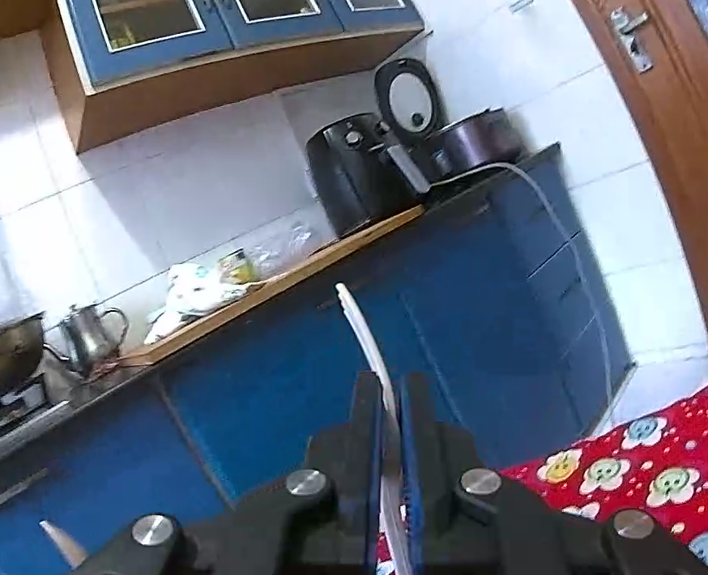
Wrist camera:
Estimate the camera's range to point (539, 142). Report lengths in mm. Estimated at 1390 millimeters.
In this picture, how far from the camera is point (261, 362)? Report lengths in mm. I'd estimate 766 millimeters.
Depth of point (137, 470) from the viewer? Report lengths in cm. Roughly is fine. Close to 63 centimeters.
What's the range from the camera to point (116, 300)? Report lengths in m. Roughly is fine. It's roughly 1.11 meters from the lens.
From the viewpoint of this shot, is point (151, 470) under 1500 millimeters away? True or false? true
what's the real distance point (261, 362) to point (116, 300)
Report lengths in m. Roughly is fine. Somewhere around 0.56 meters.
